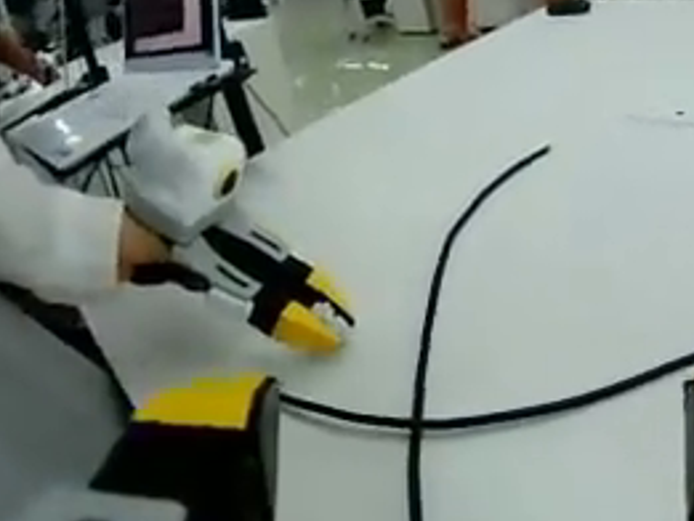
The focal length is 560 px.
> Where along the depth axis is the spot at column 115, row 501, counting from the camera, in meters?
Approximately 0.108 m.
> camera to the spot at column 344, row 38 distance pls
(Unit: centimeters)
It's roughly 457.8 cm from the lens.
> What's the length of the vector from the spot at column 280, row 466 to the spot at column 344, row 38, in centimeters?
Approximately 469.3 cm.
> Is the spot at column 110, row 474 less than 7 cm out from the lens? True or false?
false
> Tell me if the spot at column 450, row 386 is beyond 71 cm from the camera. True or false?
false
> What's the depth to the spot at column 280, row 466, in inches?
About 13.5 in.
